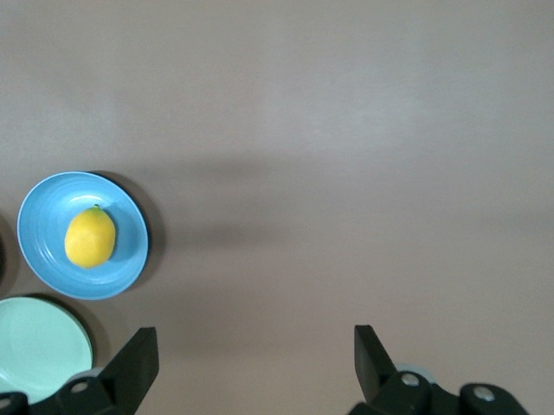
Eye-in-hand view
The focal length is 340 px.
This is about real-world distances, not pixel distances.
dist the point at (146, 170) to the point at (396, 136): 0.372 metres
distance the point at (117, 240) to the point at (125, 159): 0.126 metres
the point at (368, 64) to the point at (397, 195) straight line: 0.191 metres
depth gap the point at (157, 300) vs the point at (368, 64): 0.086 metres
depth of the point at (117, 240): 0.517 metres
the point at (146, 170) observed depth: 0.505 metres
